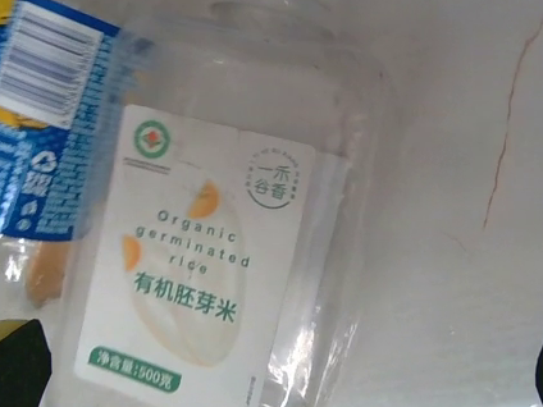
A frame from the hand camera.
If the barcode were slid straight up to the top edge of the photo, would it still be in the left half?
yes
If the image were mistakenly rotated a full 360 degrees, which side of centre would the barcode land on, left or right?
left
